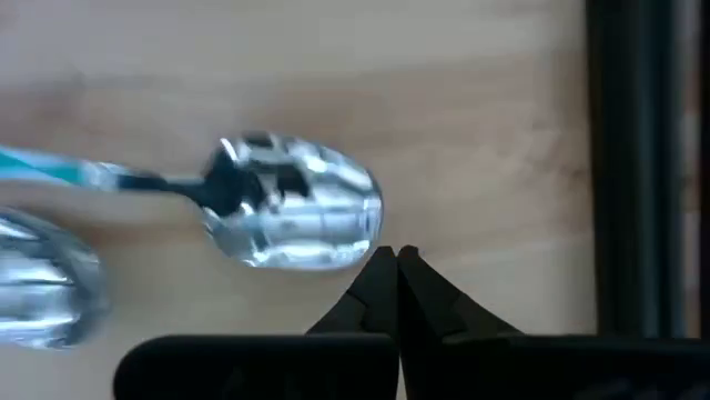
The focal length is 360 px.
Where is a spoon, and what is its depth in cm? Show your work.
Location: (52, 287)
Edge pixels: (54, 226), (54, 348)
Apparent size = 348 − 226 = 122 px
Physical size ≈ 3.3 cm
Depth = focal length × physical size / apparent size = 360 × 3.3 / 122 = 9.7 cm
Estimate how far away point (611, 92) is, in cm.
13.0
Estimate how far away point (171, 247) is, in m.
0.11
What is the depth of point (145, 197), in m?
0.11
